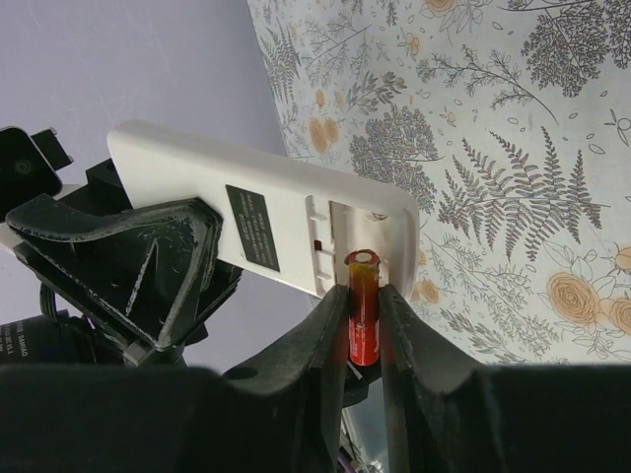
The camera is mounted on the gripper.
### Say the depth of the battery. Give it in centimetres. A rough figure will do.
15

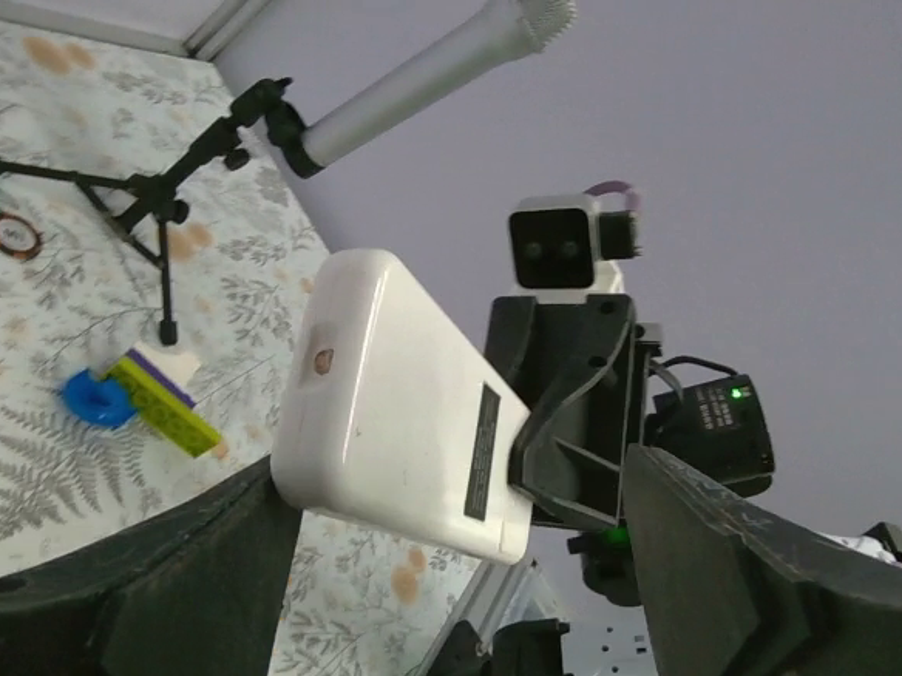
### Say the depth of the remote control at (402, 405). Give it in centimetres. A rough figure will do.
13

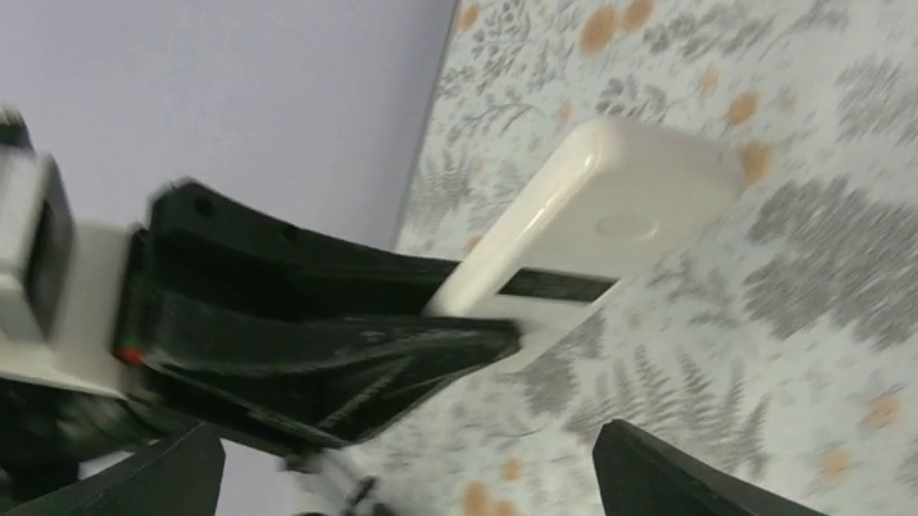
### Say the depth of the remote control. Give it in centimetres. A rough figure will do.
17

